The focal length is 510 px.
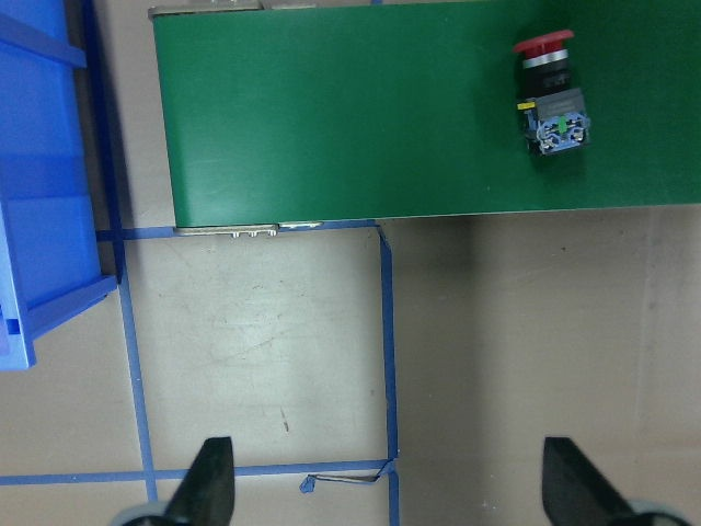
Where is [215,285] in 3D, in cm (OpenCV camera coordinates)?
(-12.6, 1.9, 46.4)

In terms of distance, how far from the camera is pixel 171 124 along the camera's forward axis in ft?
1.221

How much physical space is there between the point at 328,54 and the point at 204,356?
29.0 centimetres

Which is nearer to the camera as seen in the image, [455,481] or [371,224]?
[371,224]

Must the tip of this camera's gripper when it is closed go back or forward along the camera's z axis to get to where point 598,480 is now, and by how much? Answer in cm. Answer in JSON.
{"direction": "back", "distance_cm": 4.1}

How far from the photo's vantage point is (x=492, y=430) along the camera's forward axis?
0.495 metres

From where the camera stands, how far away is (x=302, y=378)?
18.99 inches

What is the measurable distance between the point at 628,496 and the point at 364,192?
41.5 cm

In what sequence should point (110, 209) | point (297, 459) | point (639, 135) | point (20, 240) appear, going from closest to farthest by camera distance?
point (20, 240) → point (639, 135) → point (110, 209) → point (297, 459)

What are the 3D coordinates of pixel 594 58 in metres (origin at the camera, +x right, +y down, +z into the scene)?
(0.175, -0.150, 0.369)

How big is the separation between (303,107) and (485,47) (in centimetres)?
13.8

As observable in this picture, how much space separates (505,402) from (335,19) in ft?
1.211

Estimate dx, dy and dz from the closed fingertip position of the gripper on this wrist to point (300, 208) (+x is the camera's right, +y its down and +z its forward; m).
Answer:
(-0.052, -0.100, 0.224)

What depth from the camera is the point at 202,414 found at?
1.602ft

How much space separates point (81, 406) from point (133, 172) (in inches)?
9.03

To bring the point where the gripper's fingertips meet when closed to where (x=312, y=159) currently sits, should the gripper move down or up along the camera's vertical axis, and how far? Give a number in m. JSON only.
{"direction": "up", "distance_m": 0.136}

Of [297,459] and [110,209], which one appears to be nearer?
[110,209]

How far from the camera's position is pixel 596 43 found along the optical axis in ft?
1.205

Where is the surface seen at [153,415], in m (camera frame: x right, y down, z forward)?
(-0.192, 0.145, 0.488)

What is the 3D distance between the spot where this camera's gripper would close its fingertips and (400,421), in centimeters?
34.6

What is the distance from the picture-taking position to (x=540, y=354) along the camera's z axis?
1.576 feet

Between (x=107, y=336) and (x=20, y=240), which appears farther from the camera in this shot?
(x=107, y=336)

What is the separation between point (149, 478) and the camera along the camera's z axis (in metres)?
0.500

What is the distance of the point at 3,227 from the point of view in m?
0.314

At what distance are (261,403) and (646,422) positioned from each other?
37.6 centimetres

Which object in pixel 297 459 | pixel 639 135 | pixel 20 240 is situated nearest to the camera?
pixel 20 240

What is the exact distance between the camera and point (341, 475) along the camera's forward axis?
0.502m
